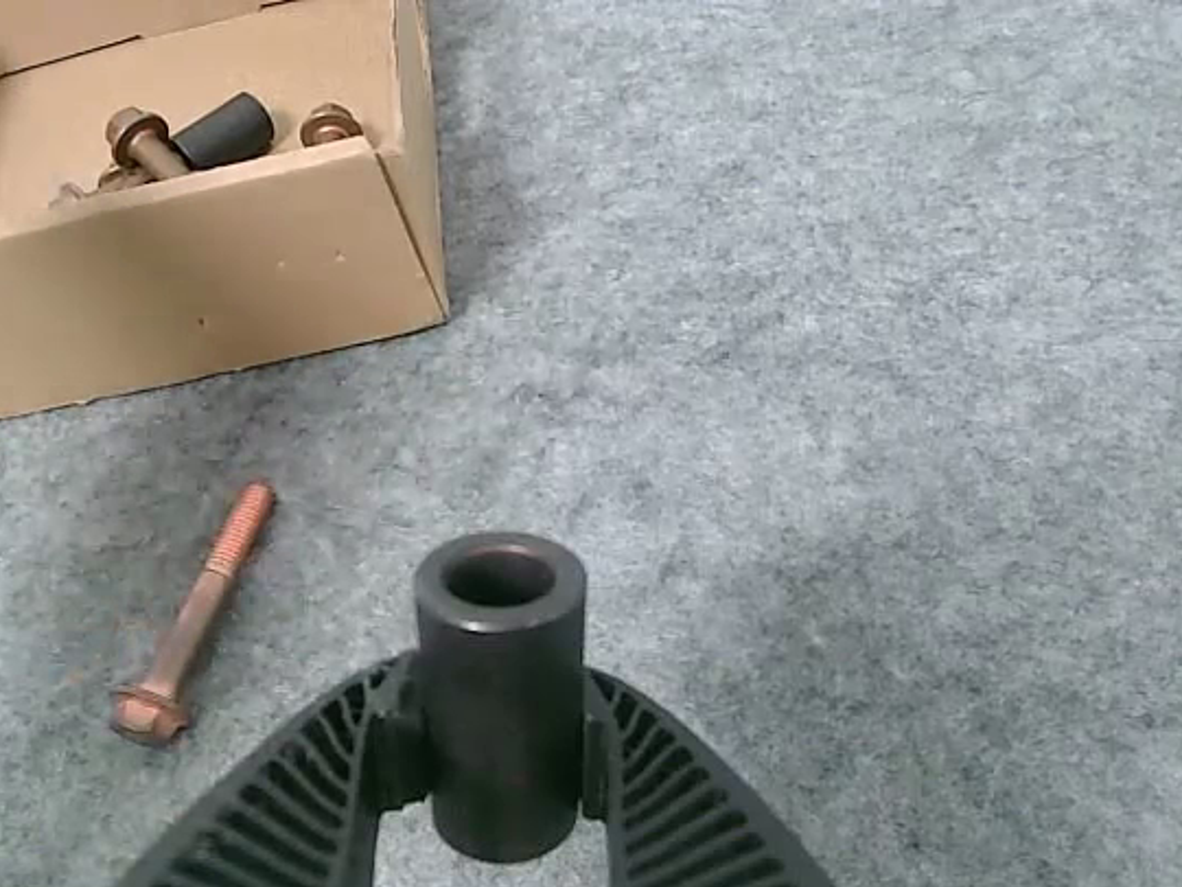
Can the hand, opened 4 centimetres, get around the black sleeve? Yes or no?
yes

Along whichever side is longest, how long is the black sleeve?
4.3 centimetres

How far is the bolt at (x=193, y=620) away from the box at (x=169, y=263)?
9.5 centimetres

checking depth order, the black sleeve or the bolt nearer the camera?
the black sleeve

